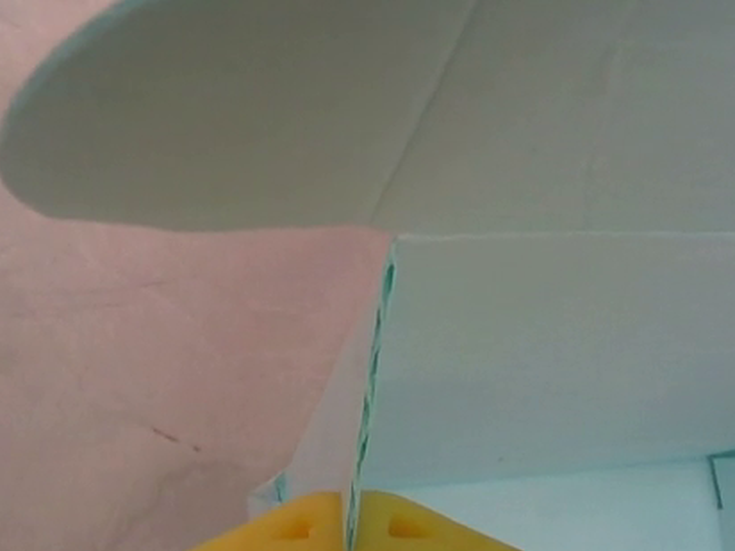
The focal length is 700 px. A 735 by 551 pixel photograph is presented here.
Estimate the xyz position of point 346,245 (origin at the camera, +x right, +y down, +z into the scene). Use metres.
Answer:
(-0.008, -0.012, 0.282)

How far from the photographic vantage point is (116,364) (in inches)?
9.20

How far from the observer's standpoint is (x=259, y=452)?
9.00 inches

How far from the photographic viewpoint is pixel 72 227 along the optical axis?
25.9 cm

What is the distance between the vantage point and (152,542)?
206 mm

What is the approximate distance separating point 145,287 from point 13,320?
0.148 feet

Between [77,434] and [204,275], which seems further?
[204,275]

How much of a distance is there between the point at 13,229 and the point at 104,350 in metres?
0.062

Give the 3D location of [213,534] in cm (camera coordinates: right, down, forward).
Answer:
(-4.7, 7.9, 21.2)

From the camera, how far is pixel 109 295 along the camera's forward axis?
247mm

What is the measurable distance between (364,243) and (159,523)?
13.1 cm

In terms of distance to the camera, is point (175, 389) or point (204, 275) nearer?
point (175, 389)

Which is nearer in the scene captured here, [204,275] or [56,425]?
[56,425]

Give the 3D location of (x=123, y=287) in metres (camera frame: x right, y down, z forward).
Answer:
(-0.088, 0.004, 0.250)

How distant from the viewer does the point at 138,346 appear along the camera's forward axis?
0.785 feet

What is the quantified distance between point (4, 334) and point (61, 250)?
0.038m

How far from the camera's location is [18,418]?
0.712 ft

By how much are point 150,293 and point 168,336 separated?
1.9cm

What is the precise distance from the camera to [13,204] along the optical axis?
25.9cm

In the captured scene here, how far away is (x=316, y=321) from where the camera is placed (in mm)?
260
